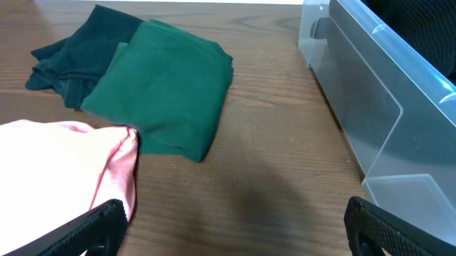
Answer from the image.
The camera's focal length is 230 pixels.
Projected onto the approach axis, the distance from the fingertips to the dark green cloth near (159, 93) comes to 15.9 centimetres.
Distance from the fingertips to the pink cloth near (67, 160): 17.7 centimetres.
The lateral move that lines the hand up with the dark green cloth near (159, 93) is 7.2 centimetres to the left.
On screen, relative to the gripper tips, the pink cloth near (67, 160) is higher.
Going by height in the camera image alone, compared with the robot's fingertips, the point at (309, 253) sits lower.
